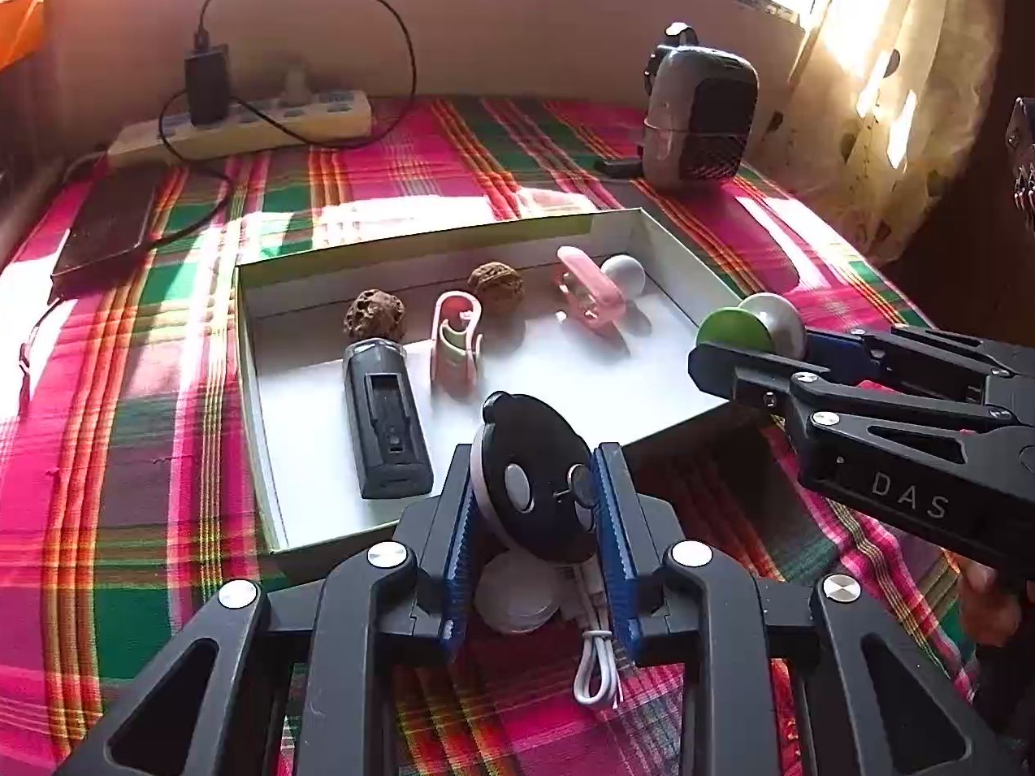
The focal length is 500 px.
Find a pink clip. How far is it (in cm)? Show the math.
Location: (596, 301)
Edge pixels: (562, 265), (616, 320)
Size in pixels = sqrt((616 - 562)**2 + (320 - 265)**2) = 77 px
True size ~ 4.2 cm
Distance from the camera = focal length * true size / size in pixels = 500 * 4.2 / 77 = 27.3 cm
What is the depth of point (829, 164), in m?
0.700
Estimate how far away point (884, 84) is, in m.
0.590
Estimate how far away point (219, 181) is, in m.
0.327
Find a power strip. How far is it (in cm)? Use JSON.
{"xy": [334, 114], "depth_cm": 38.4}
